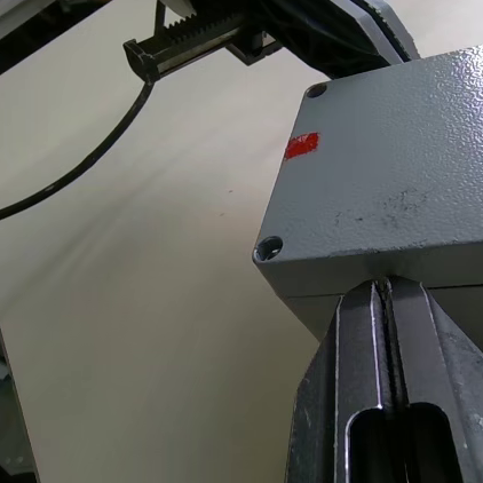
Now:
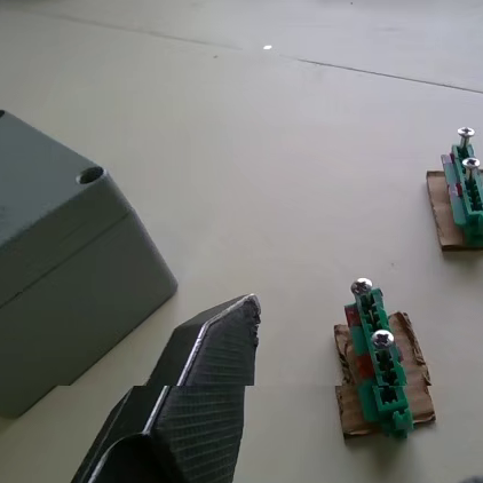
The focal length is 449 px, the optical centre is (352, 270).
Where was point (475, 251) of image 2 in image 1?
out of view
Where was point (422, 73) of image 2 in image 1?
out of view
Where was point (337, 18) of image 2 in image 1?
out of view
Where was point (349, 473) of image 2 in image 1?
out of view
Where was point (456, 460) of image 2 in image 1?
out of view
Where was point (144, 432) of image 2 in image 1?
on the gripper
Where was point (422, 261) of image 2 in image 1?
out of view
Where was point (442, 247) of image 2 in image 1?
out of view
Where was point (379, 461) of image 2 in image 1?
out of view
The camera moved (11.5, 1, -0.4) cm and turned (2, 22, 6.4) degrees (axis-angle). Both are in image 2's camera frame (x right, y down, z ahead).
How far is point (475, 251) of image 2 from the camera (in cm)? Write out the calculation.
In image 1: out of view, so can't triangulate
Depth by eye ~ 16.4 cm
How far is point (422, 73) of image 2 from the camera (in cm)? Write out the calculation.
In image 1: out of view, so can't triangulate
Depth by eye ~ 23.8 cm
